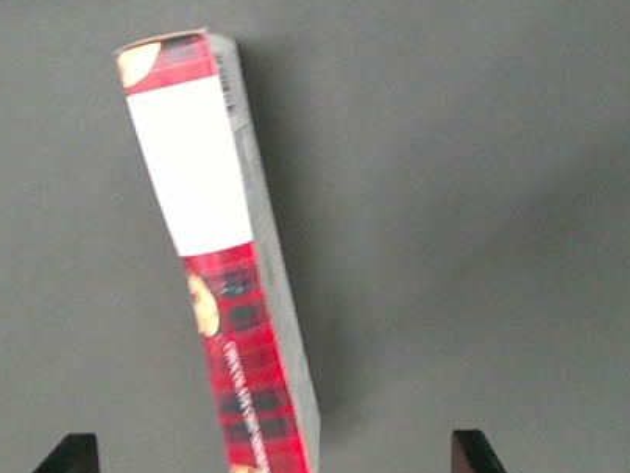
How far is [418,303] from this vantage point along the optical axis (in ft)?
1.20

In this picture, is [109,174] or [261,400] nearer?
[261,400]

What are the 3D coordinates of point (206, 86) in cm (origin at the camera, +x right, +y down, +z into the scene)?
(-4.5, -6.2, 25.3)

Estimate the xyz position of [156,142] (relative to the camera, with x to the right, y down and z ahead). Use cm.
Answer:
(-6.7, -4.0, 25.7)

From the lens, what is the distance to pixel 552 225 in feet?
1.14

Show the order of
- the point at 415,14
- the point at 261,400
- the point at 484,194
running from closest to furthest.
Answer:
1. the point at 261,400
2. the point at 415,14
3. the point at 484,194

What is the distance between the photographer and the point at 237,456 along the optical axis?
0.976 ft

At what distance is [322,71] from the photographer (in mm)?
331

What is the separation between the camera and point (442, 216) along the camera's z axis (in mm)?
350

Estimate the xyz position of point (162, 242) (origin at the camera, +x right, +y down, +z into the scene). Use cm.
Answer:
(-9.2, 0.4, 36.5)

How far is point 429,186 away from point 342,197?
50 mm

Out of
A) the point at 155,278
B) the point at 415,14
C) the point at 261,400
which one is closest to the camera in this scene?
the point at 261,400

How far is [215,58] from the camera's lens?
0.26 meters

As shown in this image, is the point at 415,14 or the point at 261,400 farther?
the point at 415,14

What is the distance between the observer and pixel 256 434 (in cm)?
29.3

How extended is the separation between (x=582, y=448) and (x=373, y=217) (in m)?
0.20

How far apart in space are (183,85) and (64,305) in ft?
0.65

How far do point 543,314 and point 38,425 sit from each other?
0.34m

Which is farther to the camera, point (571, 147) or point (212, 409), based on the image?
point (212, 409)

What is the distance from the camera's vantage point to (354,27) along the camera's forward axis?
0.32 m

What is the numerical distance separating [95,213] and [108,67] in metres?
0.09

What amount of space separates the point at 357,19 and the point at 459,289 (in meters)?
0.17

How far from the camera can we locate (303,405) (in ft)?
1.05
